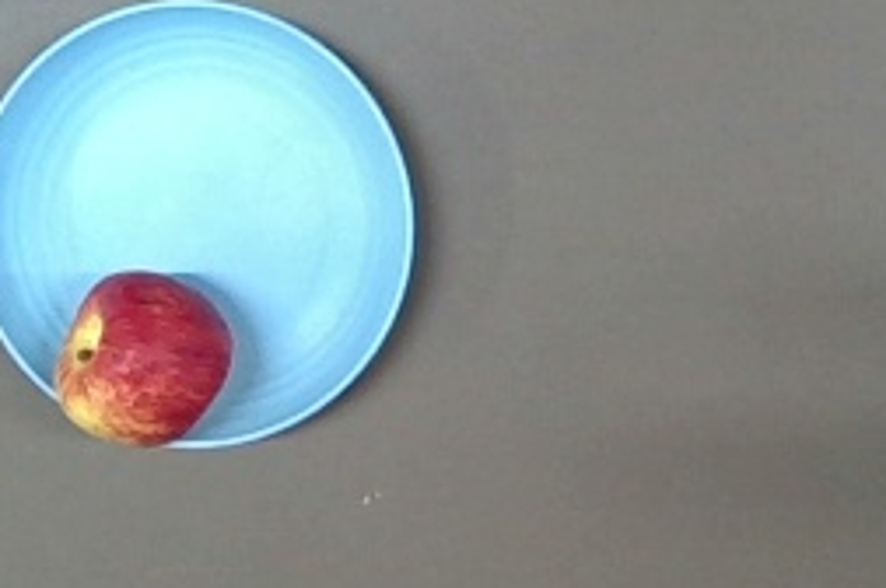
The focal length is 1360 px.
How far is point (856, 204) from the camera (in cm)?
62.0
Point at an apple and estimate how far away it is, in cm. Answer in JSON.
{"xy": [145, 362], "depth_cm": 56.7}
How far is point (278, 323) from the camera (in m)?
0.62
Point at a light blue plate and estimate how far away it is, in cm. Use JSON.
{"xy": [183, 134], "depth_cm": 61.4}
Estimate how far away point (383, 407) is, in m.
0.63
